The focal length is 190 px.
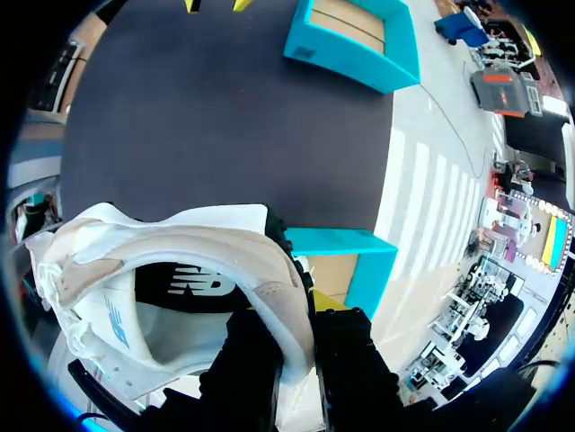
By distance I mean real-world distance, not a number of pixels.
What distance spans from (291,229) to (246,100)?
30.6 centimetres

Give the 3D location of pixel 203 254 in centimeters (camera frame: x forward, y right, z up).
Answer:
(7.3, -4.1, -1.4)

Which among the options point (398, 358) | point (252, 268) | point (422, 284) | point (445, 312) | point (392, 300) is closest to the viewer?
point (252, 268)

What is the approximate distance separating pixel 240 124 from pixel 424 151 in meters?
1.91

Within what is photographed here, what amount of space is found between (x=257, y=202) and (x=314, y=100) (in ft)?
0.89

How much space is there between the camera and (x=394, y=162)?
1.45 meters

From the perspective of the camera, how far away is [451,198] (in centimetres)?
193.3

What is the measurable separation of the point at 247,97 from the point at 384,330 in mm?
3003

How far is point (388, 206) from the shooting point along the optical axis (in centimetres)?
155.2

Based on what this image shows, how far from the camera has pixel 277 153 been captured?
0.39 metres

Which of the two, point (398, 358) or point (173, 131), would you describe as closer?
point (173, 131)

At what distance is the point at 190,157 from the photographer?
328mm

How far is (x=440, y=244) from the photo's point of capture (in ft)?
6.93

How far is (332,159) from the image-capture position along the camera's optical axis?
1.406 feet

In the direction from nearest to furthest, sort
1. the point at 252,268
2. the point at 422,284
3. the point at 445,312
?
the point at 252,268, the point at 422,284, the point at 445,312

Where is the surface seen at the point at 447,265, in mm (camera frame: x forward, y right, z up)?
(2448, 2532, -760)

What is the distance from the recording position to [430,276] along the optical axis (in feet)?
7.46

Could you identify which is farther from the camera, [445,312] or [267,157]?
[445,312]

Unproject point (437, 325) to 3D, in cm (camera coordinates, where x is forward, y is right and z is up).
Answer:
(320.9, 340.2, -255.7)

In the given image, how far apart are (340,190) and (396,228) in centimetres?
147.6

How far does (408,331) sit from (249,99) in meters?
3.93

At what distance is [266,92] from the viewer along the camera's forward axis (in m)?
0.33

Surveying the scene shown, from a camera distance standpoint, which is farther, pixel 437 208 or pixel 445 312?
pixel 445 312
